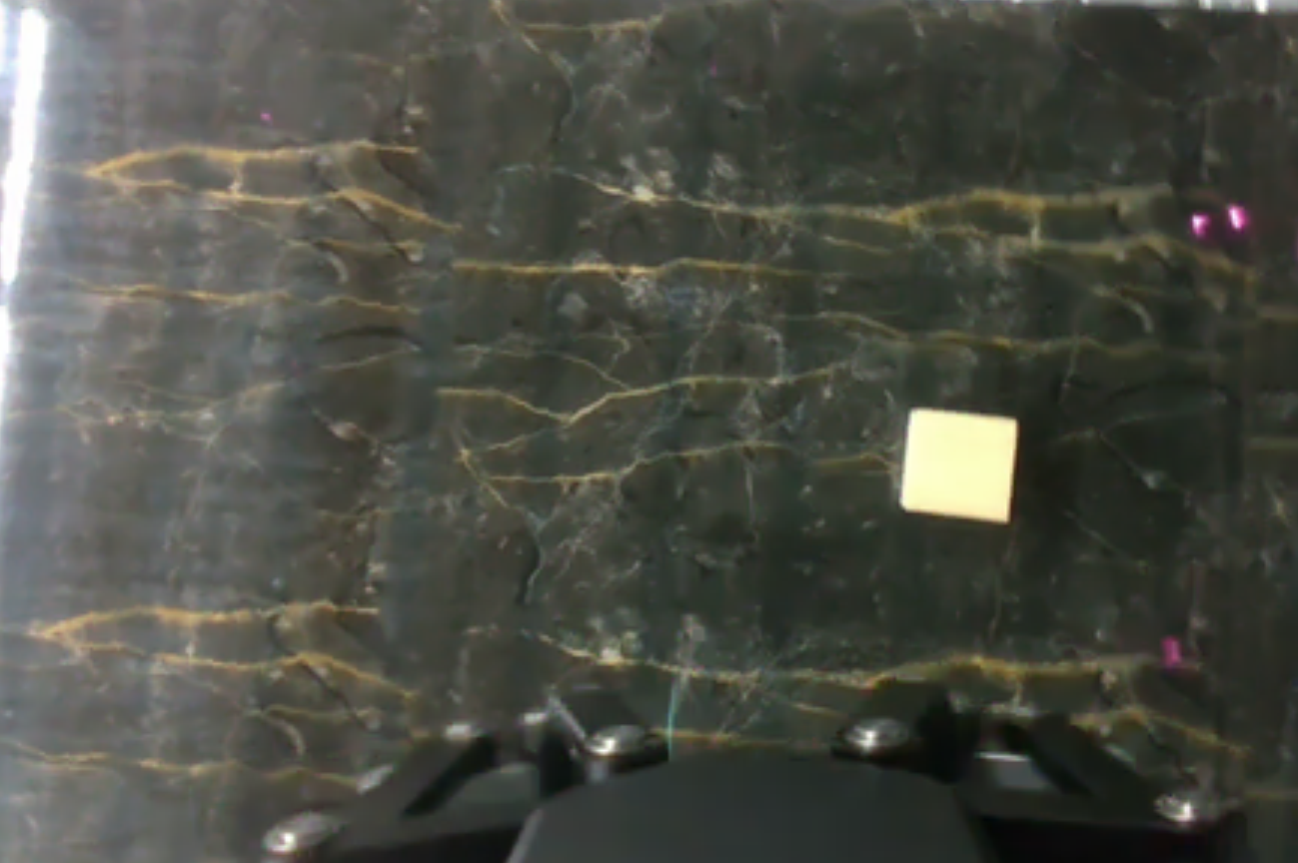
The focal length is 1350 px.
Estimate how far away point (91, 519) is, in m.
0.430
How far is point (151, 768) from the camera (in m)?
0.422
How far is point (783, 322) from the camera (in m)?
0.435
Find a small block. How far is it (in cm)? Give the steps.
Pixel: (960, 444)
Opposite edges: (903, 459), (1010, 471)
Apparent size = sqrt((1010 - 903)**2 + (471 - 459)**2) = 108 px
True size ~ 3.2 cm
Distance from the camera = focal length * true size / apparent size = 1350 * 3.2 / 108 = 40.0 cm
